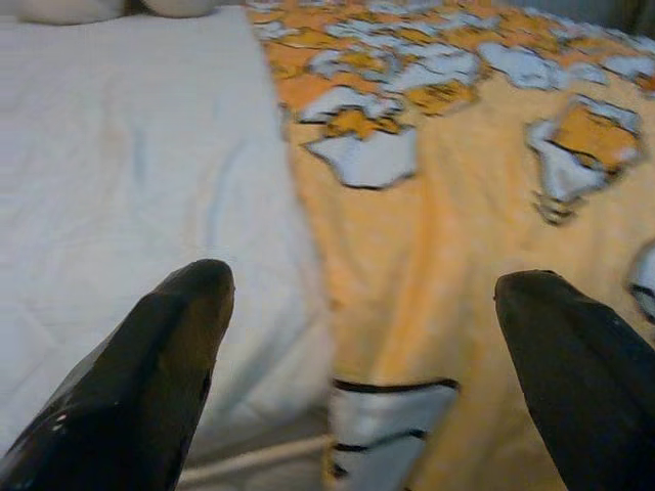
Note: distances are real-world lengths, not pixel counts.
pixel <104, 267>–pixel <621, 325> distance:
35 cm
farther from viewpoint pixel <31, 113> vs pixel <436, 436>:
pixel <31, 113>
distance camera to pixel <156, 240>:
36 cm
